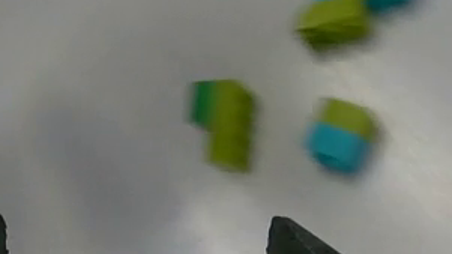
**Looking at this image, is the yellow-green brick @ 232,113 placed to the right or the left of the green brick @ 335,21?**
left

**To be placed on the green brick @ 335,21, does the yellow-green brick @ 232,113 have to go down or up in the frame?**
up

